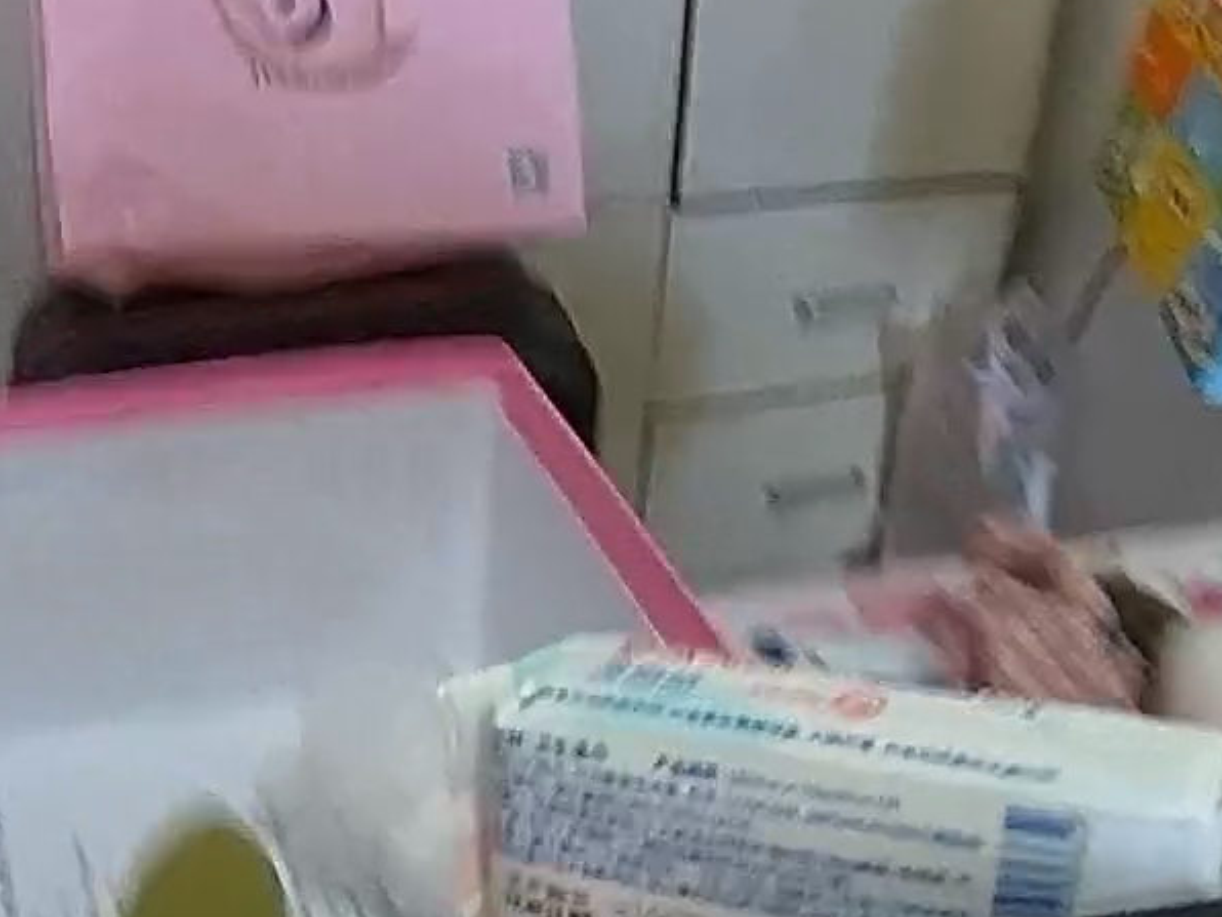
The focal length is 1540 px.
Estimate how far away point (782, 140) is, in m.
1.116
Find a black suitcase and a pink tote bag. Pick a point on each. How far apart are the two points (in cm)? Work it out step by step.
Black suitcase: at (68, 339), depth ~ 89.5 cm
Pink tote bag: at (306, 52), depth ~ 83.8 cm
Gap in the image plane ~ 21.6 cm
Depth gap = 89.5 - 83.8 = 5.7 cm
Total distance = sqrt(gap in the image plane**2 + depth gap**2) = sqrt(21.6**2 + 5.7**2) = 22.3 cm
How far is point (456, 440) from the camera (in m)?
0.399
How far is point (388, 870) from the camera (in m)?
0.345
